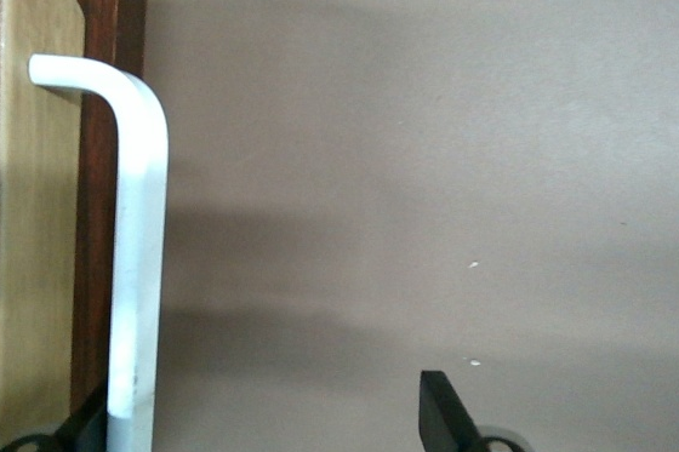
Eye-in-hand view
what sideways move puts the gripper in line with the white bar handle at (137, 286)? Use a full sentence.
The left/right gap between the gripper fingers and the white bar handle at (137, 286) measures 3.4 centimeters to the left.
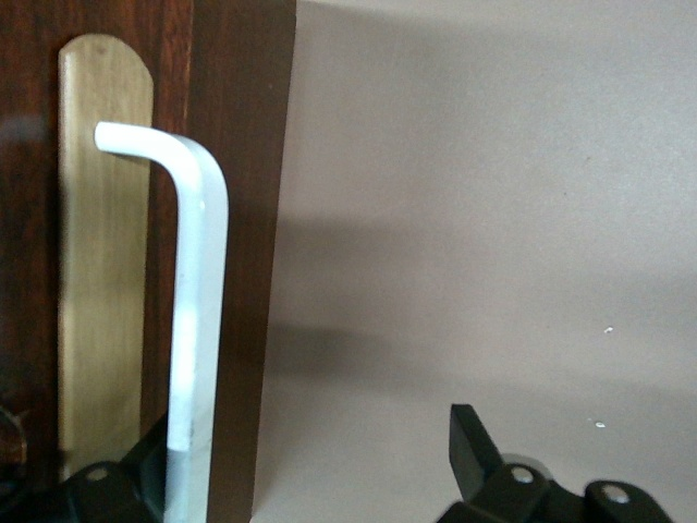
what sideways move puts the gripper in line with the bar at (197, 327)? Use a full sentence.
The left/right gap between the gripper fingers and the bar at (197, 327) measures 3.2 centimeters to the left.
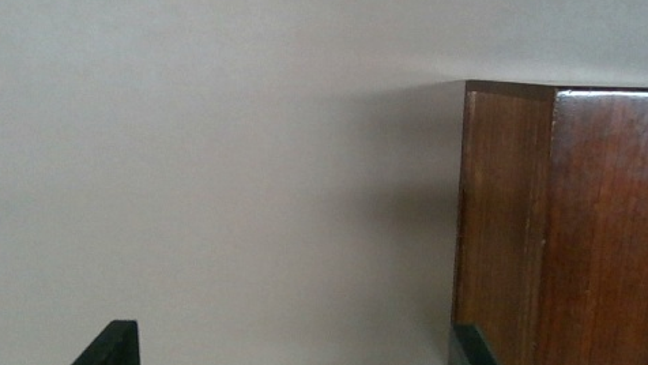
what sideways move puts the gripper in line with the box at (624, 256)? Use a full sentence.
The left/right gap between the gripper fingers and the box at (624, 256) measures 23.1 centimeters to the right.
